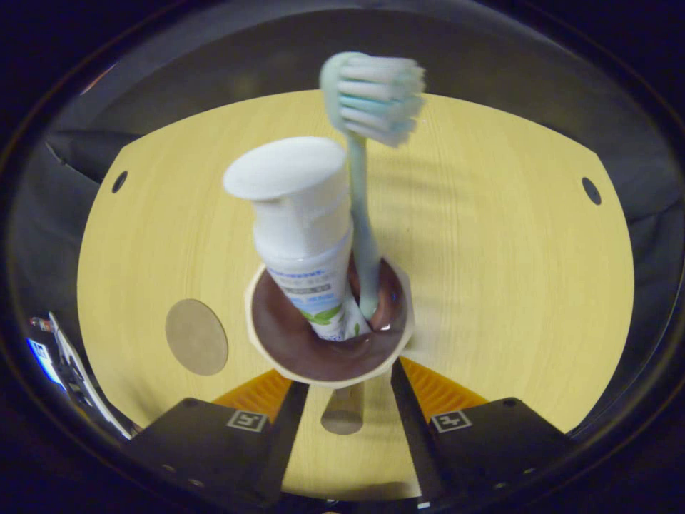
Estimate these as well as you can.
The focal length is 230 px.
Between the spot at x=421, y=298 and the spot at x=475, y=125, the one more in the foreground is the spot at x=421, y=298.
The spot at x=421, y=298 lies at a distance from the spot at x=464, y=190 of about 132 mm.
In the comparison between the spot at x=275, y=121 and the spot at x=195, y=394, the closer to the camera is the spot at x=195, y=394.
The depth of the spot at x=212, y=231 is 216 mm.
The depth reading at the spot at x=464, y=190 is 203 mm.
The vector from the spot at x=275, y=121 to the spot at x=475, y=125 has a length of 268 mm.
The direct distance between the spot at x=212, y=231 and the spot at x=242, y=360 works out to 152 mm.
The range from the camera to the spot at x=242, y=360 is 186 mm.
